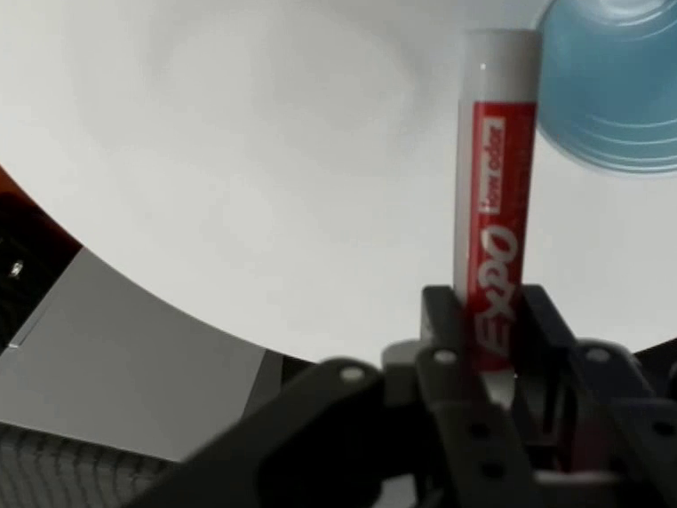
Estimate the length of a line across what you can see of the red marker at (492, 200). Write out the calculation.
True size ≈ 1.6 cm
Edges: (456, 198), (527, 203)
Size in pixels = √((527 − 456)² + (203 − 198)²) = 71 px
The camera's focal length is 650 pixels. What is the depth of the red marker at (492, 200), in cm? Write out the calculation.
Distance from the camera = focal length × true size ÷ size in pixels = 650 × 1.6 ÷ 71 = 14.6 cm
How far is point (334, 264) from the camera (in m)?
0.491
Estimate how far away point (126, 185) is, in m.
0.473
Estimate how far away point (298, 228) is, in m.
0.474
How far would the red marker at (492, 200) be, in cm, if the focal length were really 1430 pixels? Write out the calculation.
Distance from the camera = focal length × true size ÷ size in pixels = 1430 × 1.6 ÷ 71 = 32.2 cm
